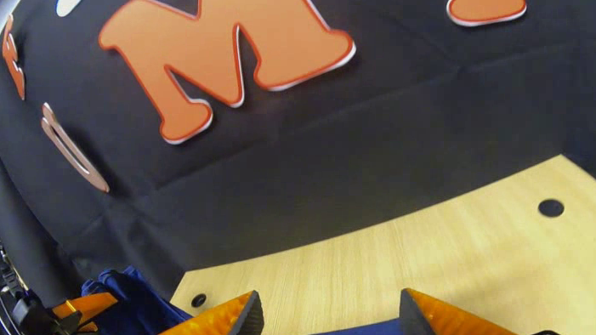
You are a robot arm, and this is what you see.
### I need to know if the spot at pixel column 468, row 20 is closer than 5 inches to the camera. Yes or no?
No

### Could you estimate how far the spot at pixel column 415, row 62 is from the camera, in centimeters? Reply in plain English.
The distance between the lens and the spot at pixel column 415, row 62 is 35.4 centimeters.

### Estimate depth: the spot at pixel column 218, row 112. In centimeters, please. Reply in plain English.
Measured from the camera, the spot at pixel column 218, row 112 is 43.9 centimeters away.

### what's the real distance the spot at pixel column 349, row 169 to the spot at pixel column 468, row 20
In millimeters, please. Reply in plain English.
As the crow flies, the spot at pixel column 349, row 169 to the spot at pixel column 468, row 20 is 362 millimeters.

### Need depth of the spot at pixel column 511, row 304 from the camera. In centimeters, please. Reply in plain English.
The z-distance from the camera to the spot at pixel column 511, row 304 is 25.1 centimeters.

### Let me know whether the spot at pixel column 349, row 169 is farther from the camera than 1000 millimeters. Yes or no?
No

